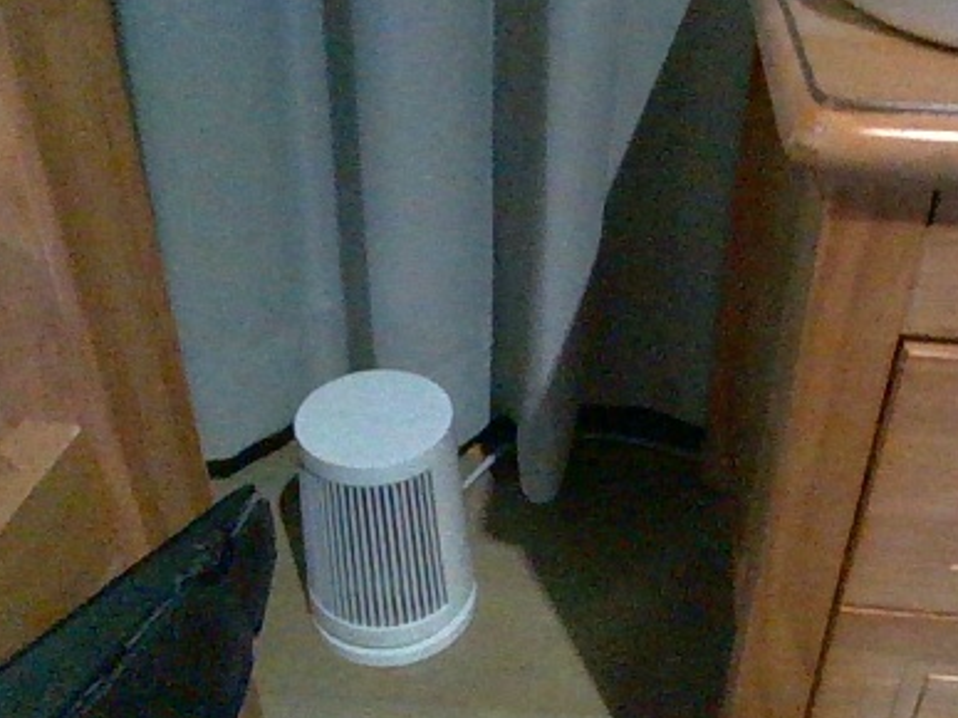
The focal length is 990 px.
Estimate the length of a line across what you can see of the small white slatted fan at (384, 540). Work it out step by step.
True size ~ 22.9 cm
Endpoints: (363, 373), (401, 665)
Size in the image = sqrt((401 - 363)**2 + (665 - 373)**2) = 294 px
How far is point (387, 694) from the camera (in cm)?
74.2
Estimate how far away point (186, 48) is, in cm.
65.2
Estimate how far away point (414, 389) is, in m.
0.75
